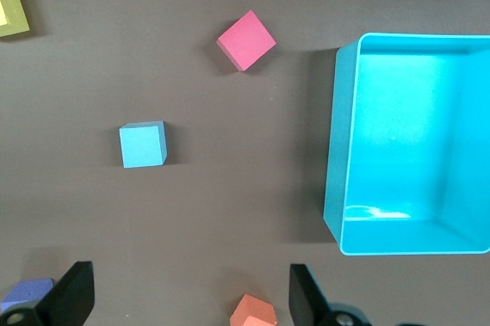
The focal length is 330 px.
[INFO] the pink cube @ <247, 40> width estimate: 6.4 centimeters
